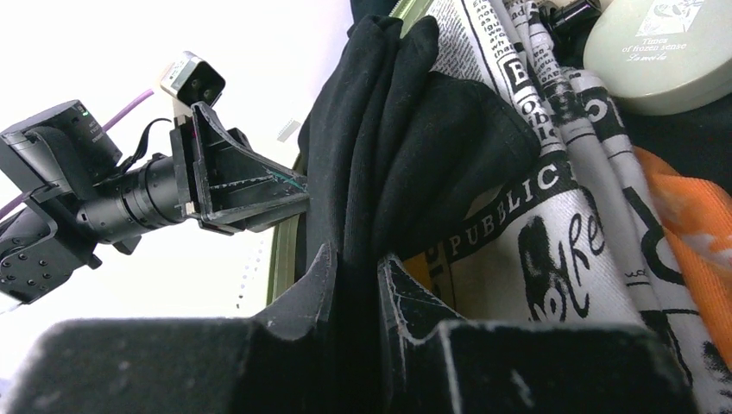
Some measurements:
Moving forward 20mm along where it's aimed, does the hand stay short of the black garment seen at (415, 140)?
Yes

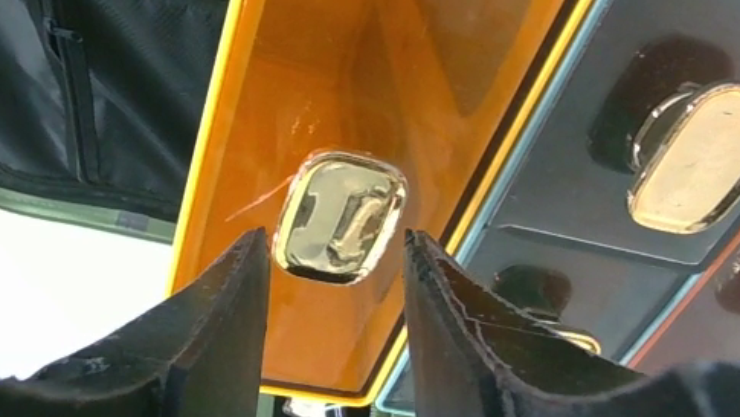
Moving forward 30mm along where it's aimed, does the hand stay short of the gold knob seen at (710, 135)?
No

